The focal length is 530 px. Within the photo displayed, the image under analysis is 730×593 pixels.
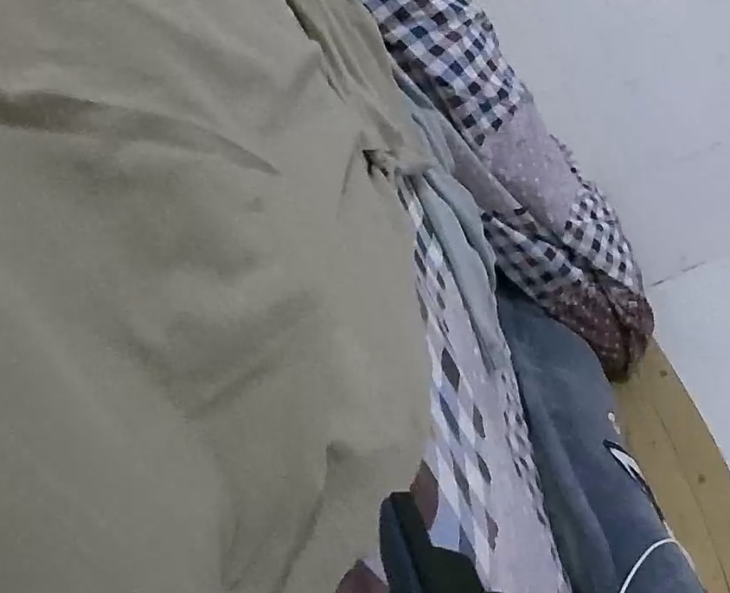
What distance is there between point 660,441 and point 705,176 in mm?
909

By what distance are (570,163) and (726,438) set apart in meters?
0.73

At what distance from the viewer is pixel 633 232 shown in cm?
153.6

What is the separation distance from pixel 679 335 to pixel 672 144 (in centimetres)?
57.2

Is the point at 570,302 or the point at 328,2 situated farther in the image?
the point at 570,302

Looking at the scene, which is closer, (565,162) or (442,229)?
(442,229)

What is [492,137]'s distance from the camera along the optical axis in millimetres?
976

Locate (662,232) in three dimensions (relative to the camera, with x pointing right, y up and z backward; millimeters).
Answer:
(961, 234, -1522)

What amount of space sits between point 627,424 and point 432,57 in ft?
2.94

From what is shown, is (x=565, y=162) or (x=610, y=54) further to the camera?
(x=610, y=54)

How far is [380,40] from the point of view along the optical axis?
1.942 ft

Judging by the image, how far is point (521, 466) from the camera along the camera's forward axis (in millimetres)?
672

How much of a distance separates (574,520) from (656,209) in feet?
4.05

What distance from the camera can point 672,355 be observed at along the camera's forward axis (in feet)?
4.27

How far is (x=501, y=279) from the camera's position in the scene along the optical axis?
1.21m

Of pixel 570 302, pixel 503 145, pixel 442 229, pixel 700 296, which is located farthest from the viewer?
pixel 700 296

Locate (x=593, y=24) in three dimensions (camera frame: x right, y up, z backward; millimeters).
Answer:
(653, 777, -1262)

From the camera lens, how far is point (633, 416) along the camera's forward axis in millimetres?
1131

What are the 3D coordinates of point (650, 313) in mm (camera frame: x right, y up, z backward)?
(706, -20, -1181)

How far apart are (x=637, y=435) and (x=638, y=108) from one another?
0.93 m

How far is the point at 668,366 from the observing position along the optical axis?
120.5cm

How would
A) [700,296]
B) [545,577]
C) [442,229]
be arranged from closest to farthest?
[545,577], [442,229], [700,296]

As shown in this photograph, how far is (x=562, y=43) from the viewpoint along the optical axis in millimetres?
1299
